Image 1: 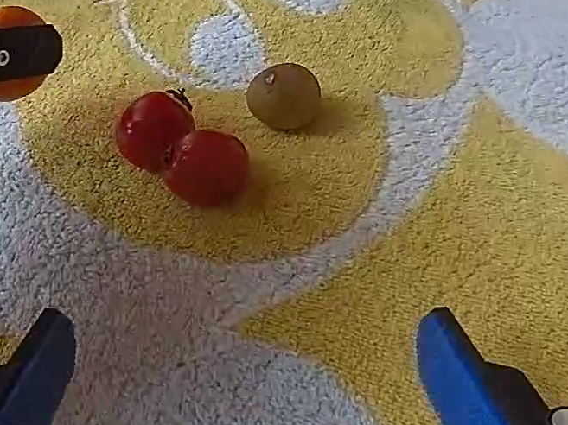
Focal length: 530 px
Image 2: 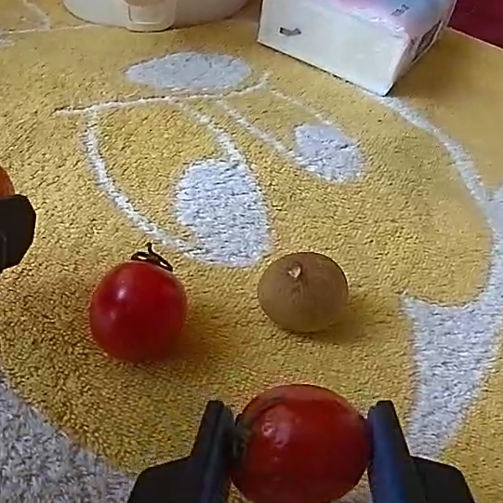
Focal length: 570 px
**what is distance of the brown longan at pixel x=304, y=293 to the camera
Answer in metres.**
0.174 m

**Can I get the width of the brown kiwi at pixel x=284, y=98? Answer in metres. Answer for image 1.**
0.028 m

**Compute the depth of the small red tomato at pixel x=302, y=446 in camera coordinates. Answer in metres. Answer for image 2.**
0.105 m

